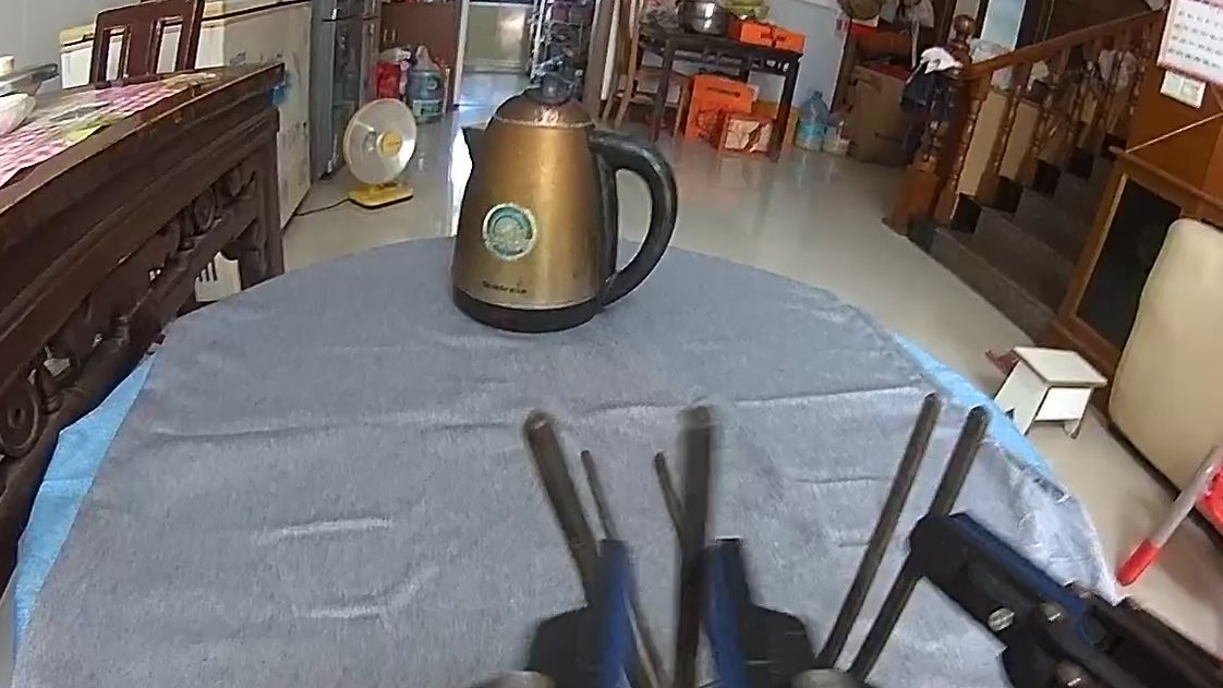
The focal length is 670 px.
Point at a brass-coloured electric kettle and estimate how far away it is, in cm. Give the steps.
Position in the image: (539, 222)
Opposite edges: (556, 330), (577, 103)
Apparent span = √((577 − 556)² + (330 − 103)²) = 228 px
Actual span ≈ 21.7 cm
Depth = focal length × actual span ÷ apparent span = 670 × 21.7 ÷ 228 = 63.8 cm
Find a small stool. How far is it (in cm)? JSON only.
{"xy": [1046, 385], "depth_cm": 169.0}
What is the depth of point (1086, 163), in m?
3.045
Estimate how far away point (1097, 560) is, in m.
0.471
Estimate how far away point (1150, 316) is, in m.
1.617
